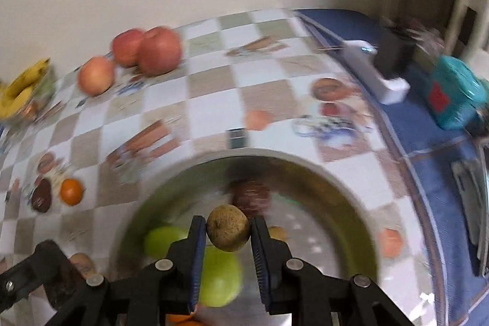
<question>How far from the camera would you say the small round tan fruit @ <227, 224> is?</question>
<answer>4.6 inches</answer>
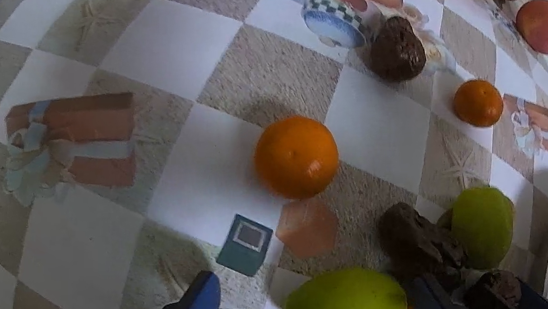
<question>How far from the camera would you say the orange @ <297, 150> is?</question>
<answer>4.5 inches</answer>
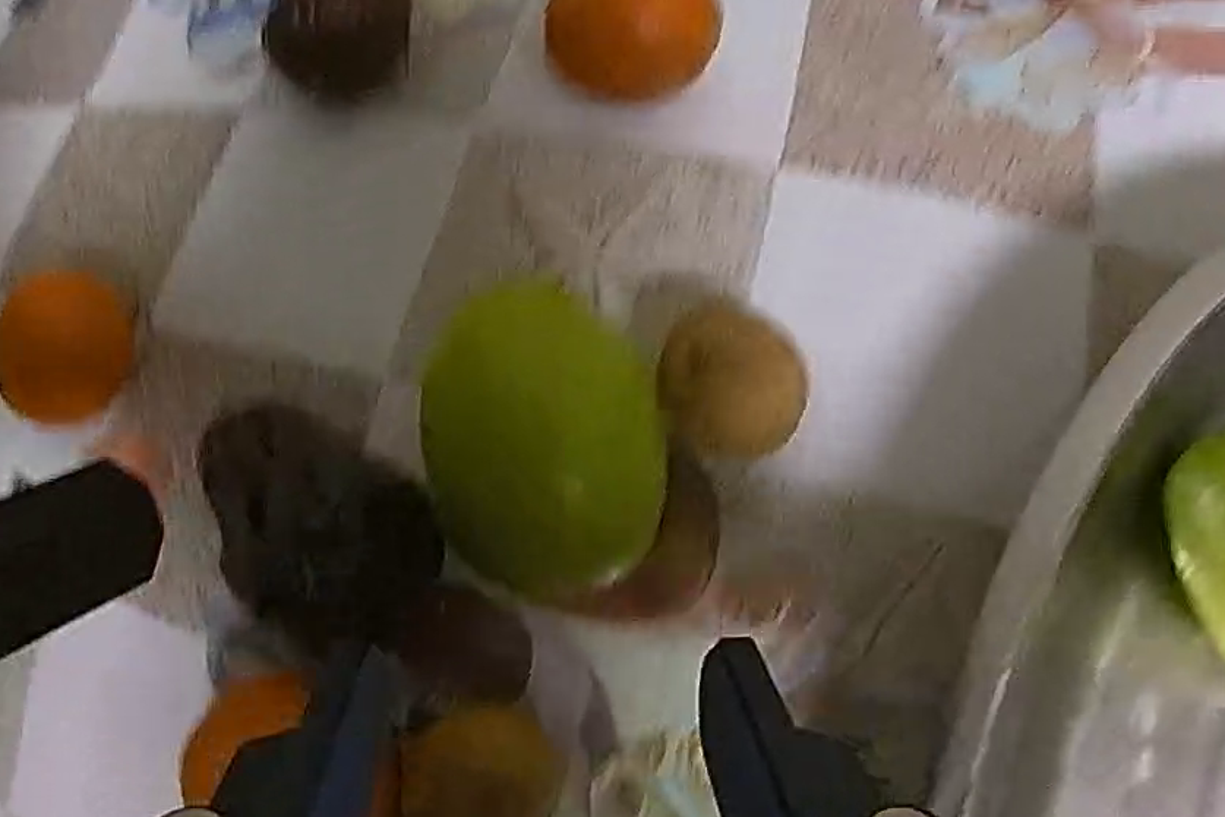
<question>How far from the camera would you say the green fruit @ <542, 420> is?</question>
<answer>5.2 inches</answer>
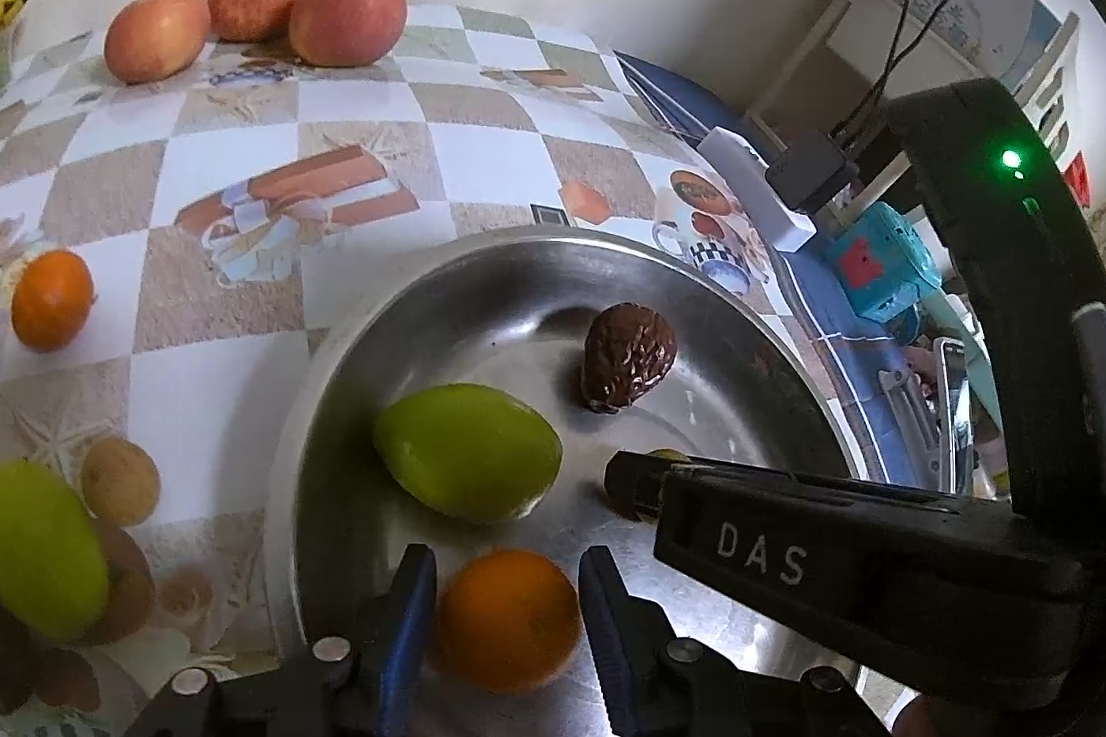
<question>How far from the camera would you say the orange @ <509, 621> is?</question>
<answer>4.3 inches</answer>
